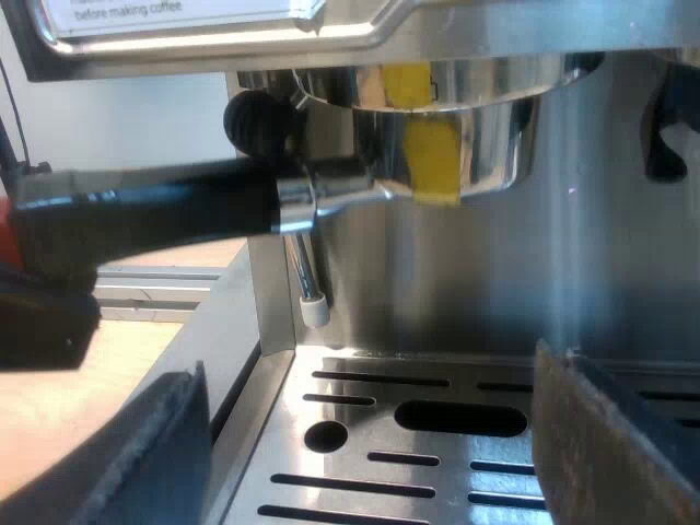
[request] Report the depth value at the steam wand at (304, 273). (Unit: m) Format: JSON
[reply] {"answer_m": 0.315}
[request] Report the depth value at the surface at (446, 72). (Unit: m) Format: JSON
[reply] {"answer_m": 0.168}
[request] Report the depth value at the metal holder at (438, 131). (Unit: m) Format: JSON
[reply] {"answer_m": 0.205}
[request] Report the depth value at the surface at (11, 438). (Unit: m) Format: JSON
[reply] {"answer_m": 0.397}
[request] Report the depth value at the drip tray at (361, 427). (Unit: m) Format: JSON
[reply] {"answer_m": 0.292}
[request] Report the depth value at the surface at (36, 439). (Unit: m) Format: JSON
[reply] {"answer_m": 0.393}
